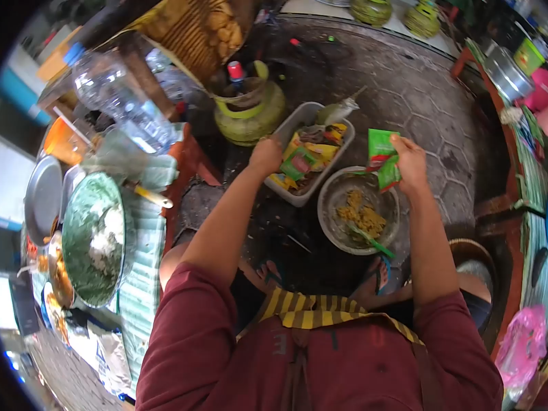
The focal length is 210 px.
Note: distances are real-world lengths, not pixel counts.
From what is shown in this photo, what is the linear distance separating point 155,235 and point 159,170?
148 millimetres

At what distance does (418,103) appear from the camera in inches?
29.99

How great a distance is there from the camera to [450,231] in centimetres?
64.0

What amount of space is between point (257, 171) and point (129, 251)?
30.4 cm

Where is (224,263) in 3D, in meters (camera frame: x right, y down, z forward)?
(-0.074, 0.084, 0.296)

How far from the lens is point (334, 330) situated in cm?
24.1

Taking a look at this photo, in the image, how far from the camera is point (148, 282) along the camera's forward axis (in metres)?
0.38

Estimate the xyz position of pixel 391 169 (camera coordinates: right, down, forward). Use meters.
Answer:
(0.213, -0.067, 0.337)

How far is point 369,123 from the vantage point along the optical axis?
789 mm

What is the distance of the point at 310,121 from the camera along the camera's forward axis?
0.65 m

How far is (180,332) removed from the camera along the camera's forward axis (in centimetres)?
17.0

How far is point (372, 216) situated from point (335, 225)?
0.435 ft

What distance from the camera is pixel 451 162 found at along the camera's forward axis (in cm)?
68.7

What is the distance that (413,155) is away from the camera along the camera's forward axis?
311 millimetres

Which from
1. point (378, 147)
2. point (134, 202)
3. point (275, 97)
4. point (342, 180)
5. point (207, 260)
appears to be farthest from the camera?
point (342, 180)

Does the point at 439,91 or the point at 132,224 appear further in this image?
the point at 439,91

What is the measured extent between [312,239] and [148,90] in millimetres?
630

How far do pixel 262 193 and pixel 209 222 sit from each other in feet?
1.36

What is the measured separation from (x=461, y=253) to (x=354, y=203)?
49.6cm

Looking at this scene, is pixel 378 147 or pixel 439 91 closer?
pixel 378 147

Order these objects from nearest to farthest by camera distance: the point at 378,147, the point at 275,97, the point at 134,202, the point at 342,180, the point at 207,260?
the point at 207,260 < the point at 378,147 < the point at 134,202 < the point at 275,97 < the point at 342,180

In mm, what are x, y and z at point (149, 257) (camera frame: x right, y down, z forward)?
(-277, 110, 393)
